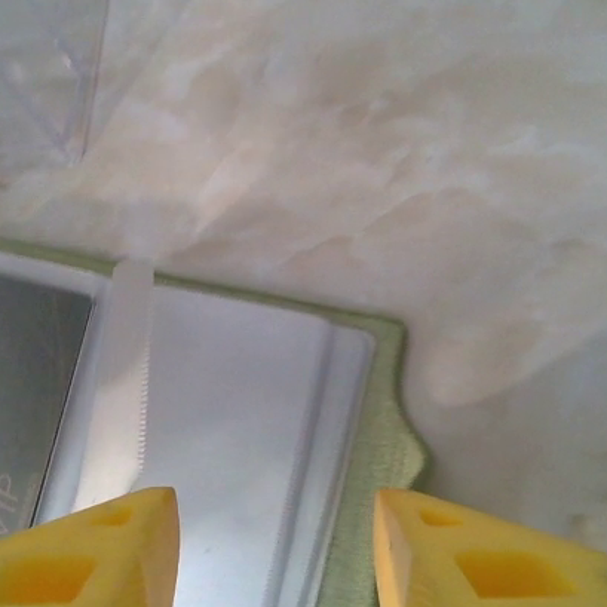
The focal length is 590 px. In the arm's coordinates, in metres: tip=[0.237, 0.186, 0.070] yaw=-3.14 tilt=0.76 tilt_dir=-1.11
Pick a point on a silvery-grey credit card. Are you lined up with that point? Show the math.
Silvery-grey credit card: at (24, 327)
Spot straight below the gripper: (370, 483)
Gap right in the image ~ -0.111 m
Gap up in the image ~ 0.046 m
Image right, in the arm's axes = (cos(yaw), sin(yaw)) = (cos(-3.14), sin(-3.14)) = (-1.000, -0.002)
Image up, in the arm's axes = (-sin(yaw), cos(yaw)) = (0.002, -1.000)
Move = gap right * image right + gap up * image up = -0.111 * (-1.000, -0.002) + 0.046 * (0.002, -1.000) = (0.111, -0.046) m
Target = tip + move = (0.237, 0.186) + (0.111, -0.046) = (0.348, 0.140) m
Length of the move = sqrt(0.111**2 + (-0.046)**2) = 0.120 m
Lined up (within 0.02 m)? 0.120 >= 0.02, so no
